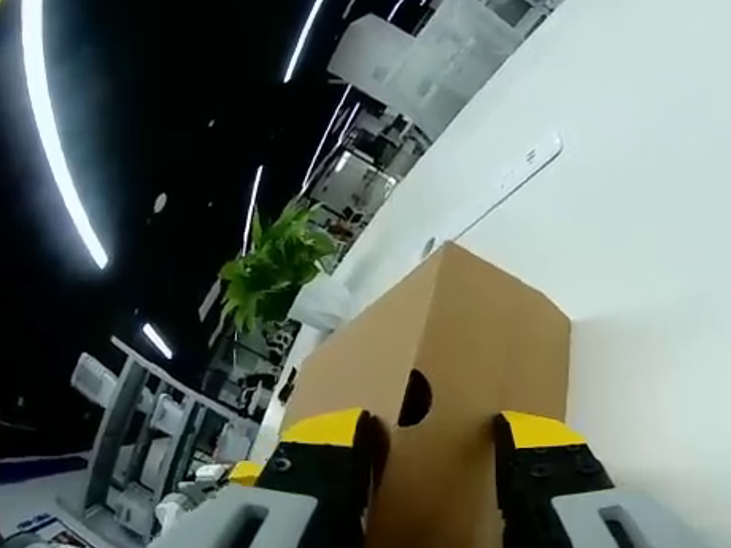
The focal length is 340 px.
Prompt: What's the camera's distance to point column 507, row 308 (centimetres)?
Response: 13.8cm.

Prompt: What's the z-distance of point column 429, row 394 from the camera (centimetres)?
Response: 10.8cm.

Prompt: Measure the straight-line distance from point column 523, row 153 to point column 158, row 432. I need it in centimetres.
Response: 282.1cm.

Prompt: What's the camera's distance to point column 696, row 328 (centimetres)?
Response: 8.6cm.

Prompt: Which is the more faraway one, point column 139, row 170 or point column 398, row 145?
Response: Point column 398, row 145.

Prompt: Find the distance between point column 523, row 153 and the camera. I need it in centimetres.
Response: 33.6cm.

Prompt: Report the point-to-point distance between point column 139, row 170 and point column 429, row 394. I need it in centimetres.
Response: 327.4cm.

